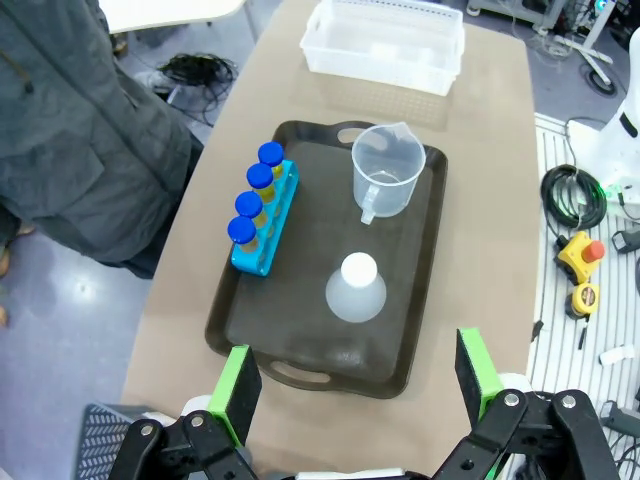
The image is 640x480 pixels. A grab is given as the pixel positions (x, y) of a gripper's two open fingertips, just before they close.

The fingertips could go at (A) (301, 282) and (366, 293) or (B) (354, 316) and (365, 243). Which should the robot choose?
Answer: B

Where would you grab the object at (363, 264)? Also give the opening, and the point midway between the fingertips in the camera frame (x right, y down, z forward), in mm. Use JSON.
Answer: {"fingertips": [[331, 267], [388, 279]], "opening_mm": 65, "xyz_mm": [42, 31, 404]}

